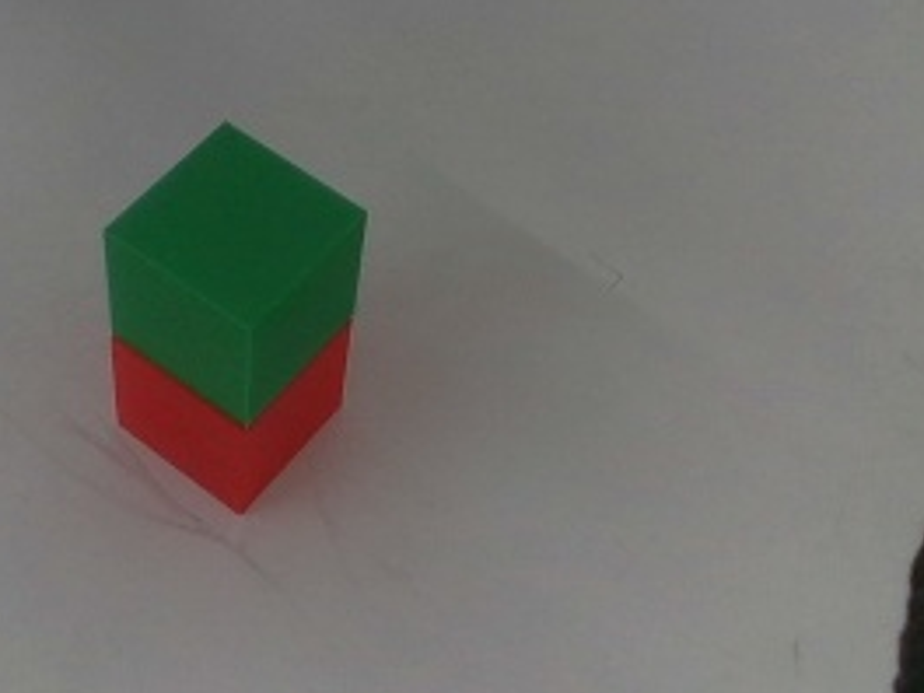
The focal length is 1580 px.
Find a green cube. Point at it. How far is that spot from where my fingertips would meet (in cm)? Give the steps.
Where the fingertips would meet: pixel (421, 637), depth ≈ 11.9 cm
Green cube: pixel (232, 250), depth ≈ 40.3 cm
Forward = object depth - fingertip depth = 40.3 - 11.9 = 28.4 cm
Right of the fingertips ≈ -3.0 cm
Down from the fingertips ≈ -2.2 cm
Distance = sqrt(forward^2 + right^2 + down^2) = sqrt(28.4^2 + (-3.0)^2 + (-2.2)^2) = 28.6 cm
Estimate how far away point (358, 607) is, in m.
0.455
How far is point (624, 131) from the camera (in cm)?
58.1
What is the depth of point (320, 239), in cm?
40.7
